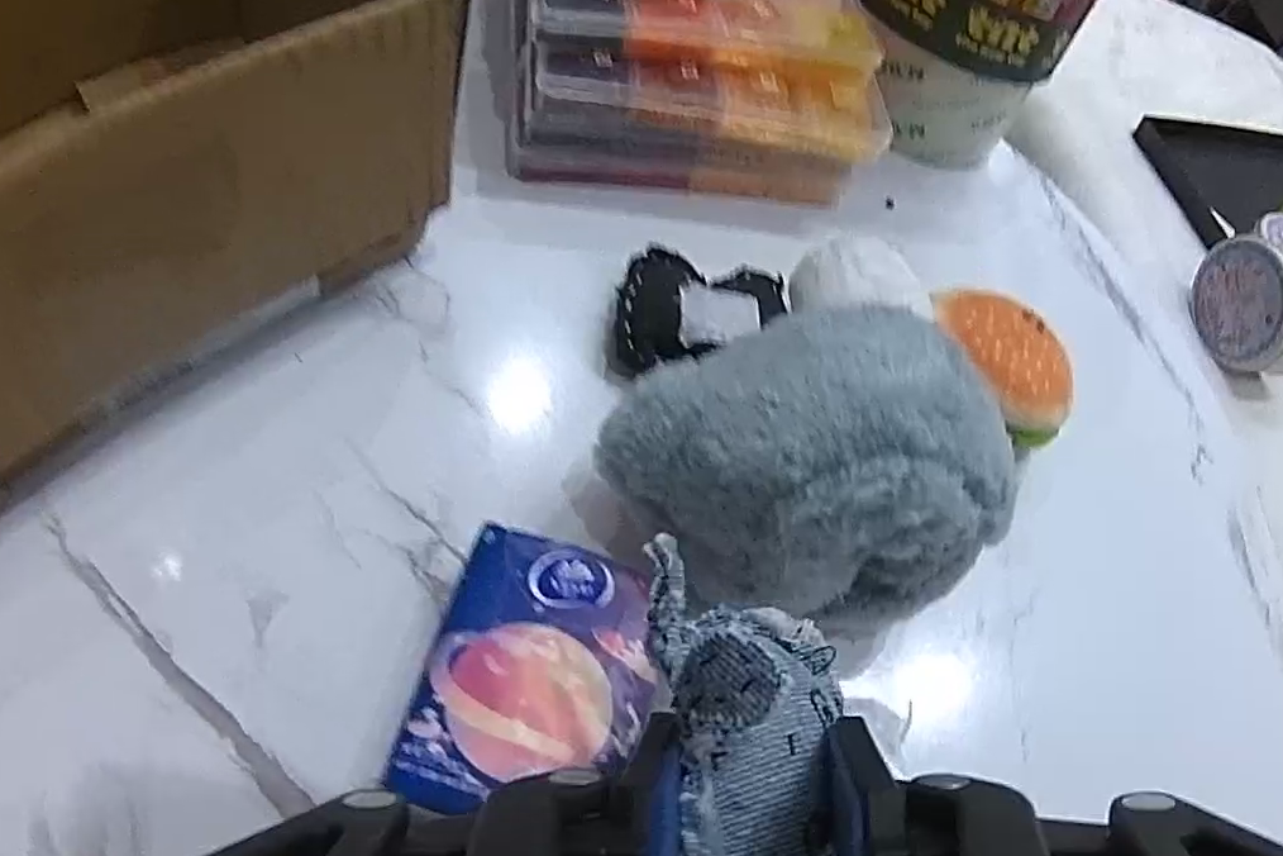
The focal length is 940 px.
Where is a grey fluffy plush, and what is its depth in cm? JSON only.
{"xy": [810, 461], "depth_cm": 19.7}
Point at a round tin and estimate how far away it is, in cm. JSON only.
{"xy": [1265, 303], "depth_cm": 78.5}
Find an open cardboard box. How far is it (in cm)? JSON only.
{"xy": [76, 151], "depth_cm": 14.6}
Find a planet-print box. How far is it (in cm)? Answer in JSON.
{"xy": [519, 670], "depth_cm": 20.1}
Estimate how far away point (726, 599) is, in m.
0.225
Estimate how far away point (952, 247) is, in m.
0.367
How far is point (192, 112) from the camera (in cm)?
16.4
